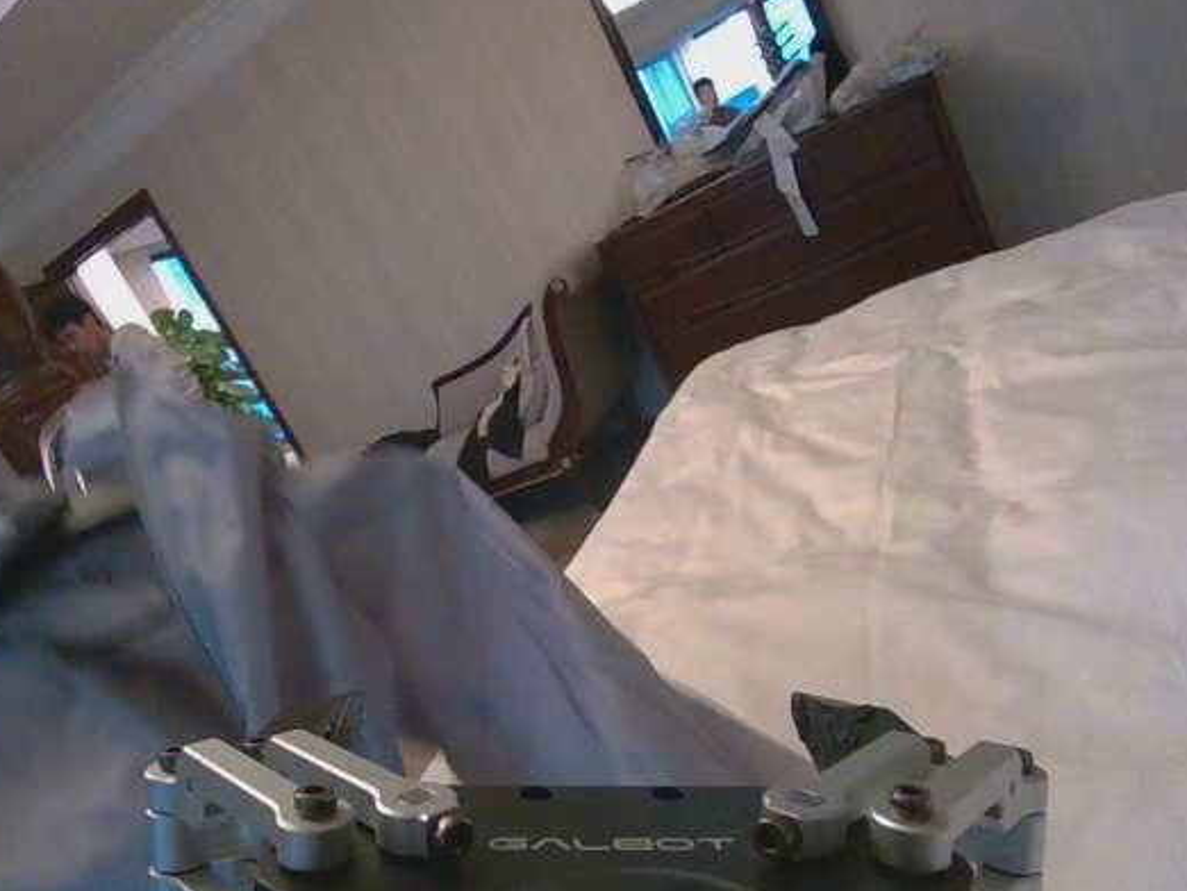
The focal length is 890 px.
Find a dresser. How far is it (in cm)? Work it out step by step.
Pixel: (712, 271)
Endpoints: (628, 305), (960, 162)
Span in the image = √((960 − 628)² + (305 − 162)²) = 361 px
Actual span ≈ 114.5 cm
Distance from the camera = focal length × actual span ÷ span in the image = 890 × 114.5 ÷ 361 = 282.3 cm
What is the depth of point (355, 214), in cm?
402.8
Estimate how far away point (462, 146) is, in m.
3.704
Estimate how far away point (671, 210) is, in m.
3.037
